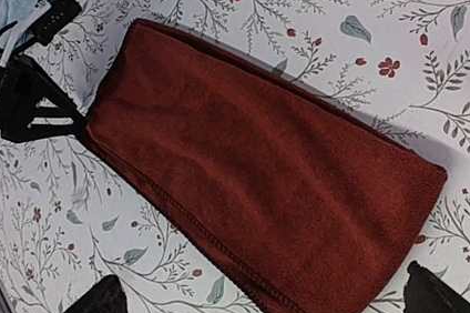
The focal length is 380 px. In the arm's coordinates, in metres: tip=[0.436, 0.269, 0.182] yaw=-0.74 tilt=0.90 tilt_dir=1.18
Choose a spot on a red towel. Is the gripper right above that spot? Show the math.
Red towel: at (307, 207)
Spot straight below the gripper: (362, 263)
Offset right in the picture: about -0.037 m
Offset up in the picture: about 0.042 m
Picture right, in the arm's axes = (cos(yaw), sin(yaw)) = (cos(-0.74), sin(-0.74)) = (0.738, -0.674)
Picture up, in the arm's axes = (-sin(yaw), cos(yaw)) = (0.674, 0.738)
Move = offset right * picture right + offset up * picture up = -0.037 * (0.738, -0.674) + 0.042 * (0.674, 0.738) = (0.001, 0.056) m
New position = tip + move = (0.436, 0.269) + (0.001, 0.056) = (0.437, 0.325) m
Distance to move = sqrt(0.001^2 + 0.056^2) = 0.056 m
Lined up (within 0.02 m)? 0.056 >= 0.02, so no
